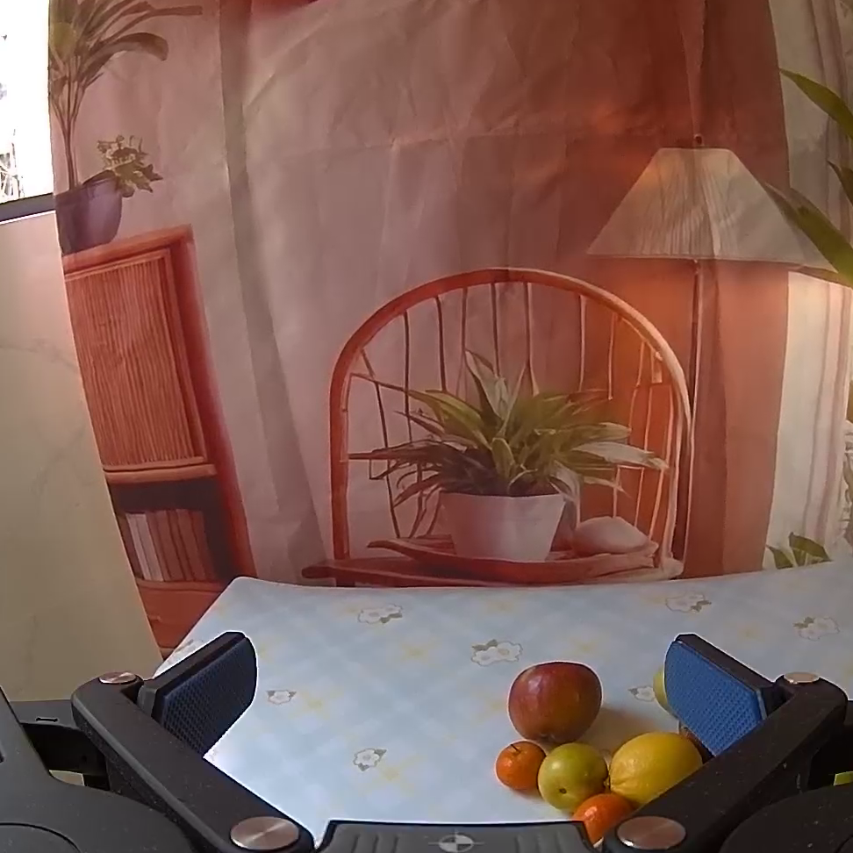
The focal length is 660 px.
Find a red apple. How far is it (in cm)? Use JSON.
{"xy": [555, 701], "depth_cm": 44.2}
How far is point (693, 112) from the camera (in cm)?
56.1
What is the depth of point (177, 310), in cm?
68.6
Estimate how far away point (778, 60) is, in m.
0.524
